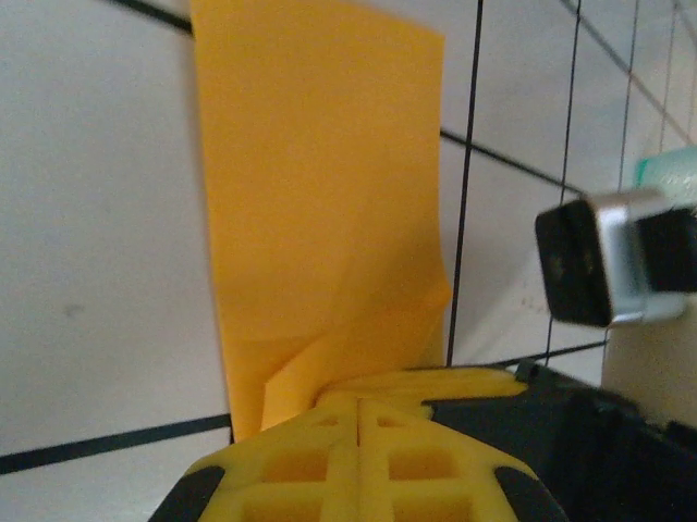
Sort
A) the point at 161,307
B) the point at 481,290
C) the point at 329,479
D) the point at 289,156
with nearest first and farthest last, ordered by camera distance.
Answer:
the point at 329,479 → the point at 161,307 → the point at 289,156 → the point at 481,290

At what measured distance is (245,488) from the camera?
5.9 cm

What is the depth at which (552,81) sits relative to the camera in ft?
0.77

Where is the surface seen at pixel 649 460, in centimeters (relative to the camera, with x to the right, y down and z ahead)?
(7.8, 5.1, 11.0)

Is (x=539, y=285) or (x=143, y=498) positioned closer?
(x=143, y=498)

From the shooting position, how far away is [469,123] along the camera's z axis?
18.5 centimetres

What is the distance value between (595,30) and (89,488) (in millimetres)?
338

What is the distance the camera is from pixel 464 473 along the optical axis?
0.06 metres

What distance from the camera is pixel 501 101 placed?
0.20 meters

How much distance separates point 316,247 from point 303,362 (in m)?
0.04

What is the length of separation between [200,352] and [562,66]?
24.5 cm

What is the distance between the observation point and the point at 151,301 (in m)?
0.10

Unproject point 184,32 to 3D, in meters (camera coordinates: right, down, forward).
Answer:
(-0.039, -0.056, 0.103)

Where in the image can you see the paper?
[321, 185]

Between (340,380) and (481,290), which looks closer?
(340,380)

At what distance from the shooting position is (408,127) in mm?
158

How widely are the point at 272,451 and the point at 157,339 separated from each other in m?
0.05

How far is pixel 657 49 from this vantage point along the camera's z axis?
35.7 cm
